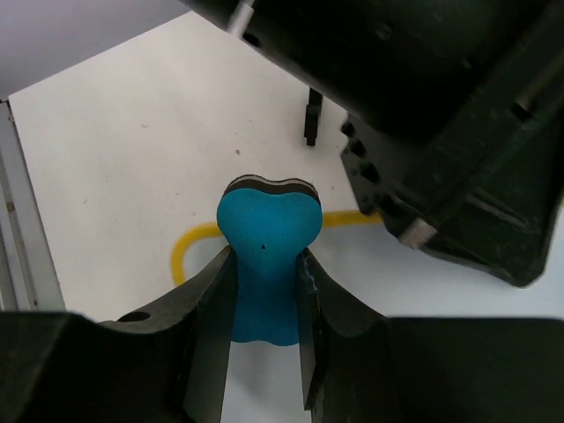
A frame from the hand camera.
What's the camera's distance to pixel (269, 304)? Approx. 5.6 inches
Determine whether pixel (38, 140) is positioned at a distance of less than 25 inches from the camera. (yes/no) Yes
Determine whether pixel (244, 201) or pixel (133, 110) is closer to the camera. Pixel (244, 201)
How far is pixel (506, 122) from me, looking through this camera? Approx. 3.5 inches
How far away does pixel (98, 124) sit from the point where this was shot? Approx. 15.5 inches
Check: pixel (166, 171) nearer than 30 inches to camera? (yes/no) Yes
